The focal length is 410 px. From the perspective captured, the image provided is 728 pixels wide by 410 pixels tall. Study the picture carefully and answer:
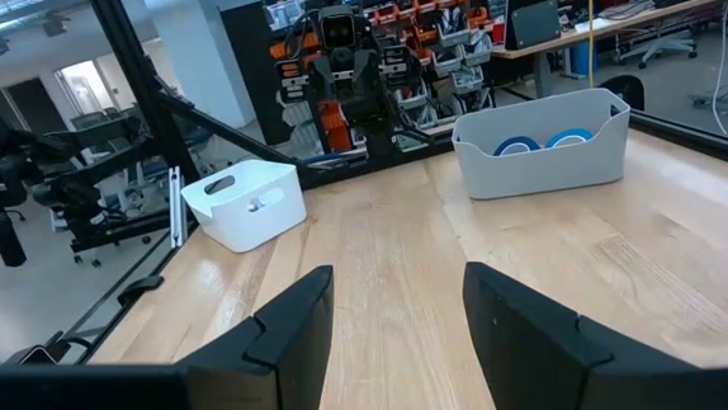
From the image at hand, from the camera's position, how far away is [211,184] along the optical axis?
27.82 inches

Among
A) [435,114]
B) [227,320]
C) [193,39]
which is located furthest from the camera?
[193,39]

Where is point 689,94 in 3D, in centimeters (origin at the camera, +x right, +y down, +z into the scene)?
(235.7, -79.9, 299.1)

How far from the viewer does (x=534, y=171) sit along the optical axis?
1.583ft

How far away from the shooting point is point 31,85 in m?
4.07

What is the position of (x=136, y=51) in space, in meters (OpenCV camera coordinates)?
(-0.369, -0.249, 0.659)

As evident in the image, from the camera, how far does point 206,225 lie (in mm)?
641

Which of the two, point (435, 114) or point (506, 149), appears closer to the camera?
point (506, 149)

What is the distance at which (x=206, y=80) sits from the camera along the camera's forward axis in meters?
4.58

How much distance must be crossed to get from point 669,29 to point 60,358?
5145 millimetres

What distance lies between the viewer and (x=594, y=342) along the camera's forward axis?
0.211ft

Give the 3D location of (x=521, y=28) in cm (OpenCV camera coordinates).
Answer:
(80.4, -89.8, 210.3)

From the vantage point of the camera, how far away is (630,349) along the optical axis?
0.06 m

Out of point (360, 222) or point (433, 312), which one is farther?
point (360, 222)

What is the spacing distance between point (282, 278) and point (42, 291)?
3.36 metres

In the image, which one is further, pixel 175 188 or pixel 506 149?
pixel 175 188

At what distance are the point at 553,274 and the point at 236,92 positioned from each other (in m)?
4.78

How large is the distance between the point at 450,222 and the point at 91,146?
658 millimetres

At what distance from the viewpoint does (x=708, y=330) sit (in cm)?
26.4

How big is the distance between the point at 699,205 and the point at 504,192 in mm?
187

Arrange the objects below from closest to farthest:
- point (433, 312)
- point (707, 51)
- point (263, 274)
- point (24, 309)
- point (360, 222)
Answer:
point (433, 312) < point (263, 274) < point (360, 222) < point (24, 309) < point (707, 51)

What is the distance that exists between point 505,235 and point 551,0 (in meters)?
2.06

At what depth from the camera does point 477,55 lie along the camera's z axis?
217.0 cm
